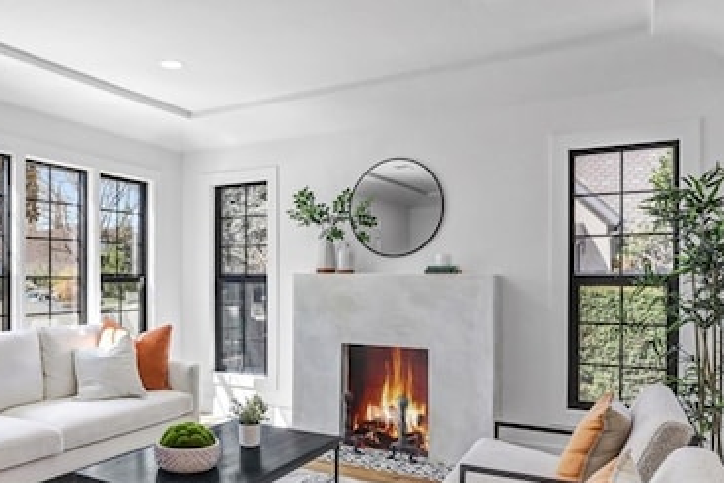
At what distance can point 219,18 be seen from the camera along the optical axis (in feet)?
11.2

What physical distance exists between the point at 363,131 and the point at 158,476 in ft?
11.1

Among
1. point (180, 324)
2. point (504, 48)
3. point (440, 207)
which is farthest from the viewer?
point (180, 324)

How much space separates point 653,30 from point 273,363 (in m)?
3.51

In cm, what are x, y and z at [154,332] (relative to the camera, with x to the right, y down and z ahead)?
(-149, 65, 446)

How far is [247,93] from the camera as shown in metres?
4.73

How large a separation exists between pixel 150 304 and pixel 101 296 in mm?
544

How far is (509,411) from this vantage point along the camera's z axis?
15.0 feet

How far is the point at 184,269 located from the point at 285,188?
4.23 feet

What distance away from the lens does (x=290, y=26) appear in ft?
11.7

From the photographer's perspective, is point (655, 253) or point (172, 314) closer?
point (655, 253)

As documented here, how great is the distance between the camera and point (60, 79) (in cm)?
403

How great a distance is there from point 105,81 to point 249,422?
8.74ft

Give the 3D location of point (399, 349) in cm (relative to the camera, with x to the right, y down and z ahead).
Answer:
(26, 80, 483)

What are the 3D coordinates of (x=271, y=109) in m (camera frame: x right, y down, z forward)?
(-0.71, -1.01, 5.00)

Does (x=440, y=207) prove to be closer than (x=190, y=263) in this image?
Yes

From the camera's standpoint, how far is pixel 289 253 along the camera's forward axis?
5409mm

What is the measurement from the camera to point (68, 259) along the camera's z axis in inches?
189

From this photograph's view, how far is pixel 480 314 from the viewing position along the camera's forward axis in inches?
176

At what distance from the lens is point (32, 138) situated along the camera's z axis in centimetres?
446

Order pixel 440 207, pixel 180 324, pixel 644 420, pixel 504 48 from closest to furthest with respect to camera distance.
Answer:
pixel 644 420 < pixel 504 48 < pixel 440 207 < pixel 180 324

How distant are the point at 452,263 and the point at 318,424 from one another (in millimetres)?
1573

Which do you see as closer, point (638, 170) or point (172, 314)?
point (638, 170)
